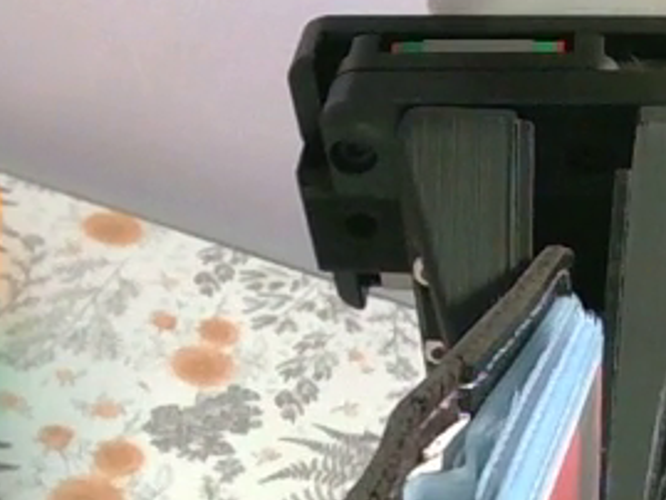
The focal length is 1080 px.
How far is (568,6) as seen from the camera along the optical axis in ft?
0.603

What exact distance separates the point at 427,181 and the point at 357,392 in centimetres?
58.3

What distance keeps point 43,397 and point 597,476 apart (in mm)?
592

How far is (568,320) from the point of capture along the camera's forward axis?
0.120m

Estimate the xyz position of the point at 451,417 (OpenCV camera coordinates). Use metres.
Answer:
(0.011, 0.015, 0.098)

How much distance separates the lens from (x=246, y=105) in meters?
0.894

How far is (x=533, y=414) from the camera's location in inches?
4.01

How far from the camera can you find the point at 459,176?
0.548 feet

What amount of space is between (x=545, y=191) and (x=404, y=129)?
26mm

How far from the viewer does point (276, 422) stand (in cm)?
70.3

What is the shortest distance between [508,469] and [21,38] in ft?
2.924

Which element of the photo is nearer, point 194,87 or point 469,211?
point 469,211

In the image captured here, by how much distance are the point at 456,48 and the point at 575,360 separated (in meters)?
0.084

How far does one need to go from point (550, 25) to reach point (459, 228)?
44 millimetres

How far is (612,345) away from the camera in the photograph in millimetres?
151

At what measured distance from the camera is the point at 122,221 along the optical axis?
869 mm

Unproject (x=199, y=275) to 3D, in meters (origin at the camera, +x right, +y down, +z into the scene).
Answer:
(-0.097, 0.021, 0.826)

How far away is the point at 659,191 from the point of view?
0.159 m

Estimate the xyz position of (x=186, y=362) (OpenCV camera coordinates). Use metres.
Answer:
(-0.095, 0.077, 0.736)
